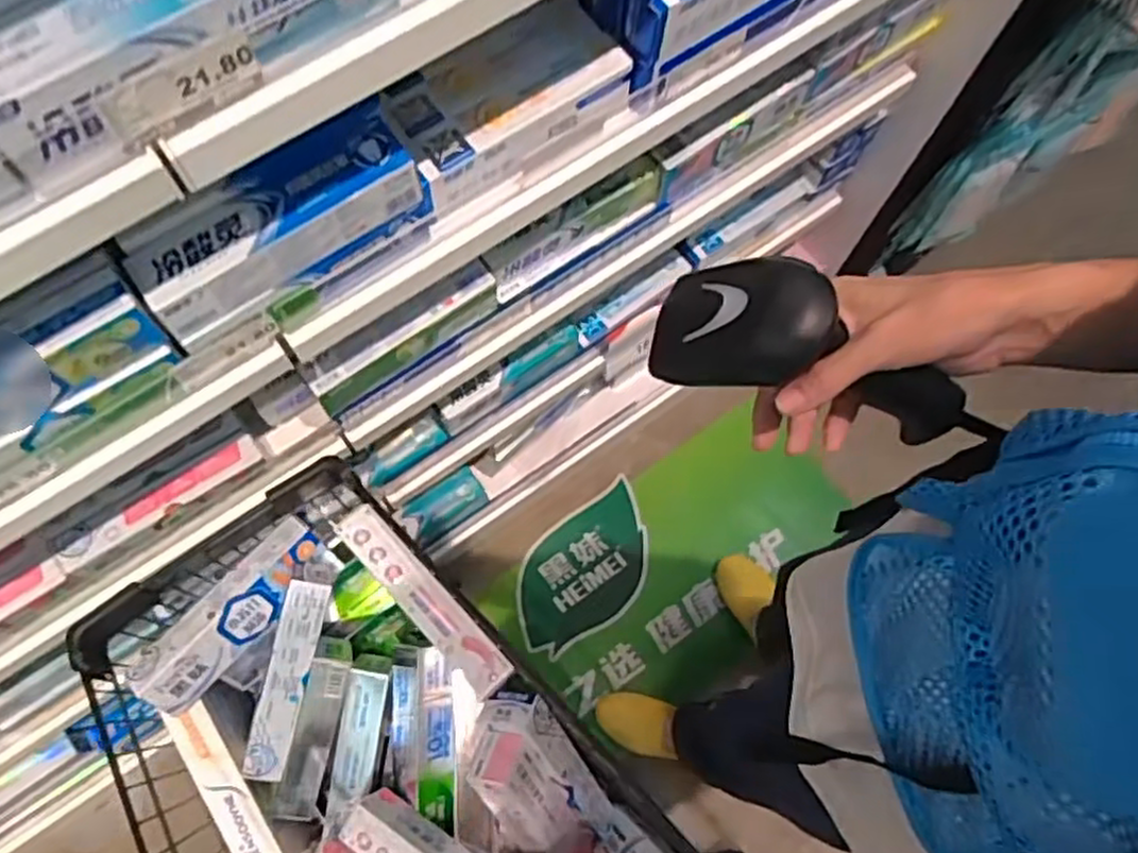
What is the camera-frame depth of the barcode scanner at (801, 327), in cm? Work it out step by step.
Edges: (651, 343), (1007, 433)
Real span across the view ≈ 20.0 cm
Span in pixels = sqrt((1007 - 651)^2 + (433 - 343)^2) = 367 px
Focal length ≈ 760 px
Depth = focal length * real span / span in pixels = 760 * 20.0 / 367 = 41.4 cm
